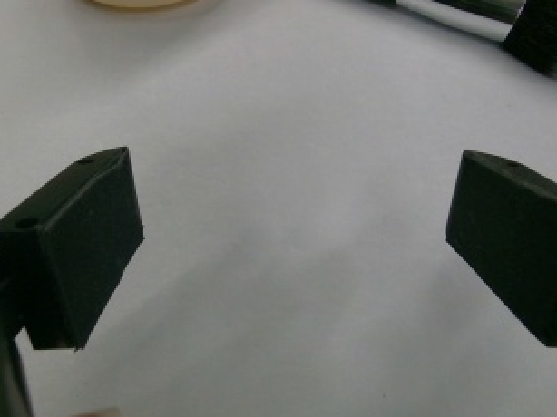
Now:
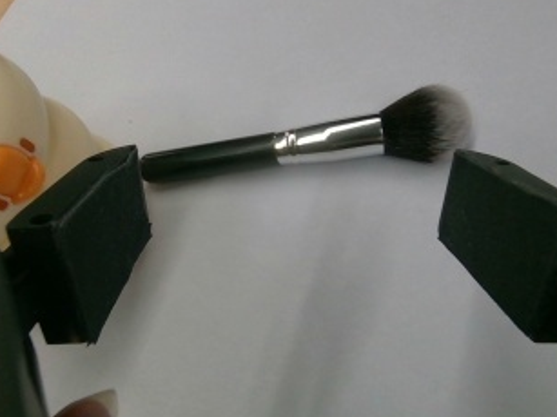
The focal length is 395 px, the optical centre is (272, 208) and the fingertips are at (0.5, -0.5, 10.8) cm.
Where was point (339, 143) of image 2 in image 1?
[467, 1]
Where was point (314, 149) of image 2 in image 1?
out of view
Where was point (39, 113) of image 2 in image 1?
out of view
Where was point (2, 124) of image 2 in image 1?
out of view
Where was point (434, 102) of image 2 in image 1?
out of view
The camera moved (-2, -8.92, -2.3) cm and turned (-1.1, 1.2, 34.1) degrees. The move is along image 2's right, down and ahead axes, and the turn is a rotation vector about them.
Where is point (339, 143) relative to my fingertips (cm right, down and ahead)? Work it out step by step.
Match in image 1: (467, 1)
Lens distortion: small
Without the rotation = (467, 1) rotated by (1.1, -1.2, -34.1) degrees = (308, -79)
Shift in y = -79 - 143 = -222 px
Pixels from centre = -79 - 208 = -287 px
Depth = (focal length * move down - pixels from centre * move ahead) / shift = (395 * (-8.92) - (-287) * (-2.3)) / (-222) = (-3523.4 - 660.1) / (-222) = -4183.5 / (-222) = 18.8 cm
Right of the camera = (x - centre x) * depth / focal length = (339 - 272) * 18.8 / 395 = 3.2 cm
Down from the camera = (y - centre y) * depth / focal length = (143 - 208) * 18.8 / 395 = -3.1 cm
Offset = (right, down, depth) - fingertips = (3.2, -3.1, 18.8) - (0.5, -0.5, 10.8) = (2.7, -2.6, 8.0) cm
Between the fingers? no
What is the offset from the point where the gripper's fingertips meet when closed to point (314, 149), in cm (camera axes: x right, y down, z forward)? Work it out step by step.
Match in image 1: out of view, so can't triangulate
Depth by eye ≈ 19.0 cm
Right of the camera = (x - centre x) * depth / focal length = (314 - 272) * 19.0 / 395 = 2.0 cm
Down from the camera = (y - centre y) * depth / focal length = (149 - 208) * 19.0 / 395 = -2.8 cm
Offset = (right, down, depth) - fingertips = (2.0, -2.8, 19.0) - (0.5, -0.5, 10.8) = (1.5, -2.3, 8.2) cm
Between the fingers? no
